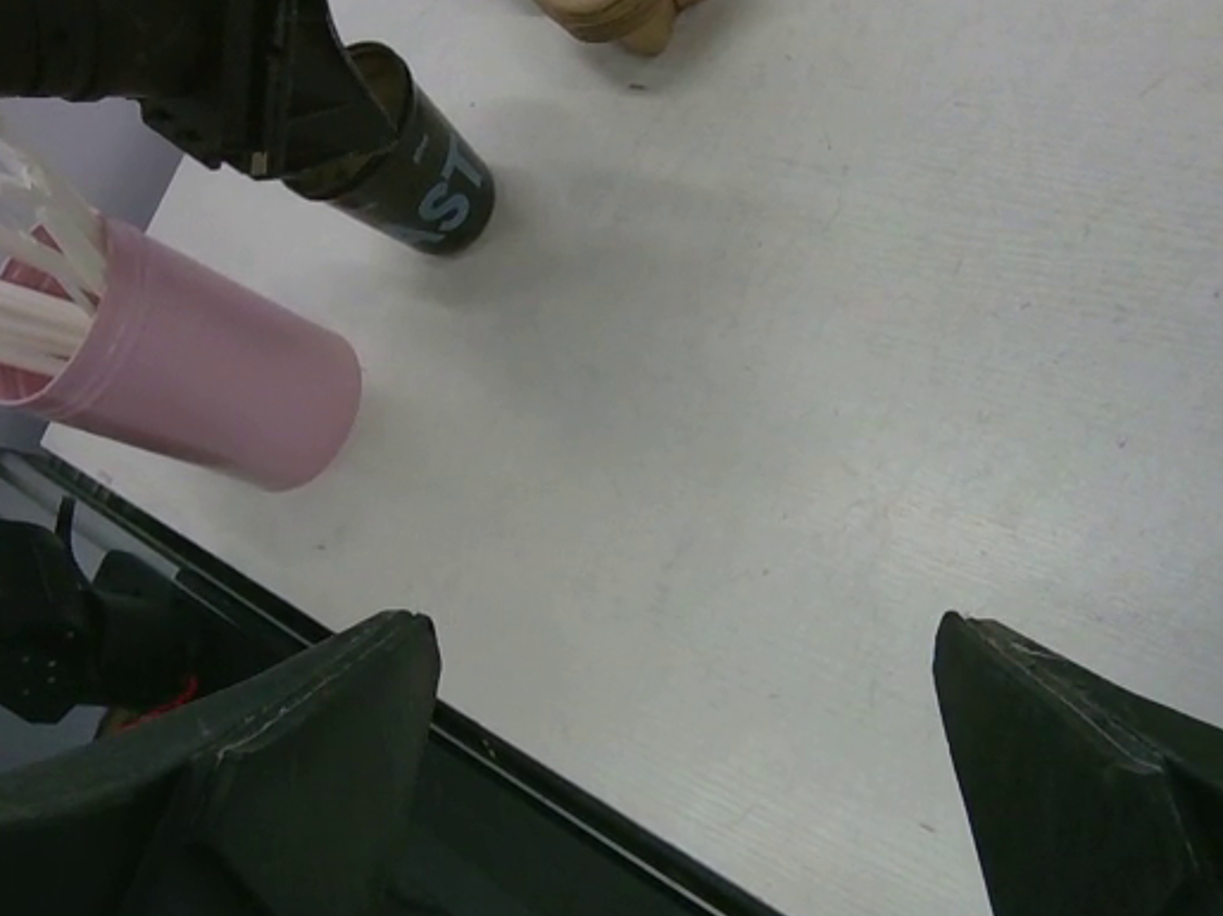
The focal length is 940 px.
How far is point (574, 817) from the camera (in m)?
0.423
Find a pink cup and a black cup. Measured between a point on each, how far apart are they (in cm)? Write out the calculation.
Pink cup: at (193, 369), depth ≈ 46.7 cm
Black cup: at (424, 191), depth ≈ 49.0 cm
Difference across the image ≈ 14.6 cm
Depth difference = 49.0 - 46.7 = 2.3 cm
Distance = √(difference across the image² + depth difference²) = √(14.6² + 2.3²) = 14.8 cm
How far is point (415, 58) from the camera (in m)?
0.619
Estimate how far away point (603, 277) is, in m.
0.497
